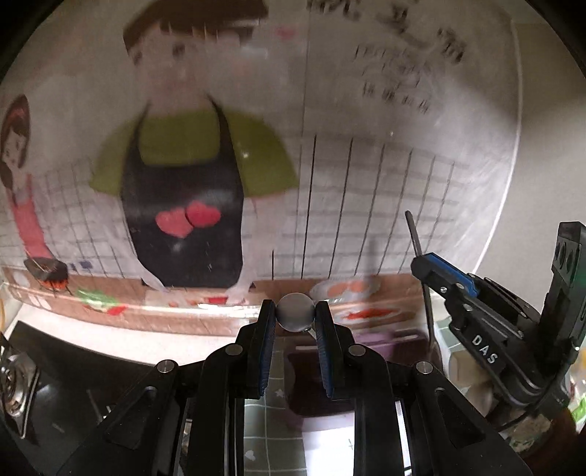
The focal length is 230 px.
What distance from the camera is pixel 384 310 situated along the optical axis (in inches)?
14.54

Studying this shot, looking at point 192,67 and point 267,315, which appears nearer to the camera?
point 267,315

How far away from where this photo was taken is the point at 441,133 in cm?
22.0

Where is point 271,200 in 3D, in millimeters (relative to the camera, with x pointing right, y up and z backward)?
(-24, 54, -252)

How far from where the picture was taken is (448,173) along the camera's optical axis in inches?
9.93

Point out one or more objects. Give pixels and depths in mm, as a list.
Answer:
- round grey knob (296,316): 113 mm
- worktop (273,432): 218 mm
- purple box (314,381): 216 mm

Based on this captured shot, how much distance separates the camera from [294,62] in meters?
0.17

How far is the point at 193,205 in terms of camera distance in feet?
0.79

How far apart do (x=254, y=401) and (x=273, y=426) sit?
4.3cm

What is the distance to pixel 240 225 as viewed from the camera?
26.3 centimetres

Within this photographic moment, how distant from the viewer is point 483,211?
0.29 meters

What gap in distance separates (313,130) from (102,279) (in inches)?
15.45

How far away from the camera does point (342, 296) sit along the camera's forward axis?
1.142 ft

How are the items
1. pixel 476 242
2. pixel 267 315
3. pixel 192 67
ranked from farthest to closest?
1. pixel 476 242
2. pixel 192 67
3. pixel 267 315

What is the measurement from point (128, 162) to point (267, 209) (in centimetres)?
18.2

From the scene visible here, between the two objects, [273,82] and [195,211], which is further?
[195,211]

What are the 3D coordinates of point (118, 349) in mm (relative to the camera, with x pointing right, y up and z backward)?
(-316, -184, -285)

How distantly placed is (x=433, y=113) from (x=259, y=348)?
1.006 ft
